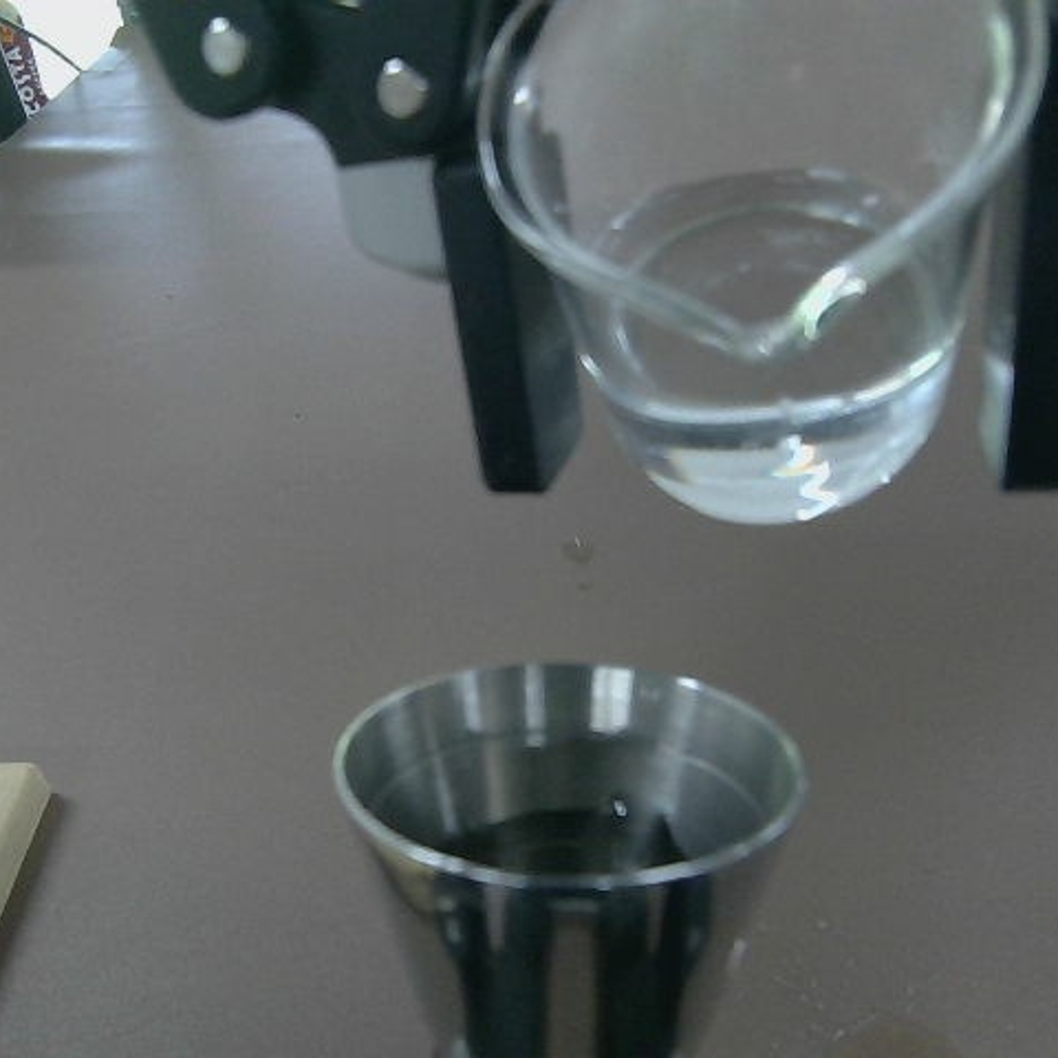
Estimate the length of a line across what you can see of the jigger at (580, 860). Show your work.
True size ≈ 3.6 cm
Edge pixels: (375, 860), (768, 860)
Size in the image = 768 - 375 = 393 px
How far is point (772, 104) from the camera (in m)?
0.100
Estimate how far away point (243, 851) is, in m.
0.331
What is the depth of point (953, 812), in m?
0.318
